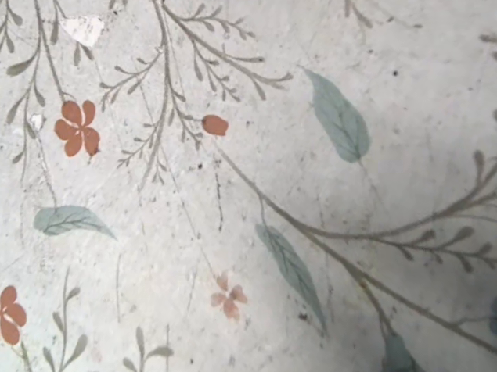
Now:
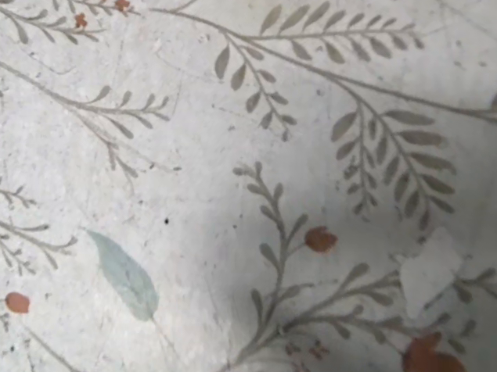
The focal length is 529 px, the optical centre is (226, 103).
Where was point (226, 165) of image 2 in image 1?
[473, 30]
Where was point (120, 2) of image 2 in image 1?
out of view
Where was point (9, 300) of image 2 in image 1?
[206, 121]
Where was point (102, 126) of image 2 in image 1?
out of view
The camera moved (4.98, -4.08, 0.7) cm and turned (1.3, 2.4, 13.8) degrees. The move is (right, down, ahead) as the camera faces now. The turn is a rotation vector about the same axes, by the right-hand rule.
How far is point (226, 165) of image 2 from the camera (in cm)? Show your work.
Same point in image 1: (473, 30)
Lens distortion: small
Without the rotation = (473, 30) rotated by (-1.3, -2.4, -13.8) degrees = (423, -10)
Disparity in x = 423 - 226 = 197 px
Pixels from centre = 423 - 226 = 197 px
Depth = (focal length × move right - pixels from centre × move ahead) / disparity = (529 × 4.98 - 197 × 0.7) / 197 = (2634.42 - 137.9) / 197 = 2496.52 / 197 = 12.7 cm
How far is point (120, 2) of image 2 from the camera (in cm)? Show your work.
Same point in image 1: out of view, so can't triangulate
Depth by eye ≈ 13.7 cm
